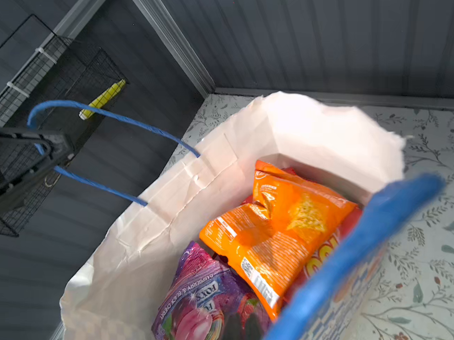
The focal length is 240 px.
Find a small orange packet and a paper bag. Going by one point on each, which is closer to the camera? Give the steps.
Small orange packet: pixel (268, 236), depth ≈ 24.2 cm
Paper bag: pixel (287, 131), depth ≈ 27.4 cm
Depths: 24.2 < 27.4
Closer to the camera: small orange packet
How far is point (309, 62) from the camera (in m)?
0.567
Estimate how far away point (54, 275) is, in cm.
64.2
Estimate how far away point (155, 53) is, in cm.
69.1
